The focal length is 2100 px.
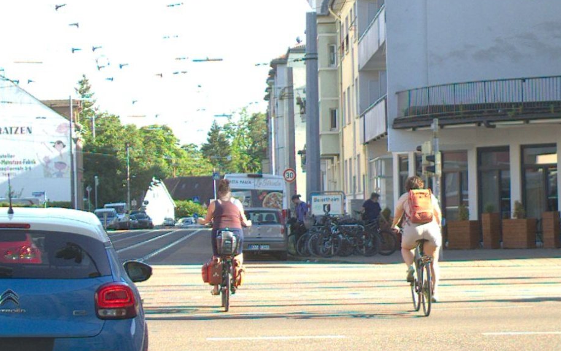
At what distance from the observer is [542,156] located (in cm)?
6262

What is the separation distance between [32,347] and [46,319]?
0.61 ft

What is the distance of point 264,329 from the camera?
82.2 feet

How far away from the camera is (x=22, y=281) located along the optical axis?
40.4ft

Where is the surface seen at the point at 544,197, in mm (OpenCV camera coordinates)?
(7835, 638, 62591)

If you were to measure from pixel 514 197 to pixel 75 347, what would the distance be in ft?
171

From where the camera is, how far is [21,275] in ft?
40.7

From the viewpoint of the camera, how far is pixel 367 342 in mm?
22370

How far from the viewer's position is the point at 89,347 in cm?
1231

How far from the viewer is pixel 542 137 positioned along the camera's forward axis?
6236 centimetres

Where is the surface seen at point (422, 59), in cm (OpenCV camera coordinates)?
(436, -355, 6471)

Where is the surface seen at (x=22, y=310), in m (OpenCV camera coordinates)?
(-1.50, 0.78, 12.25)

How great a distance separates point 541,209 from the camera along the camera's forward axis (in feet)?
192

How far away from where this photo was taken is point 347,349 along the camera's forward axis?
69.4 ft
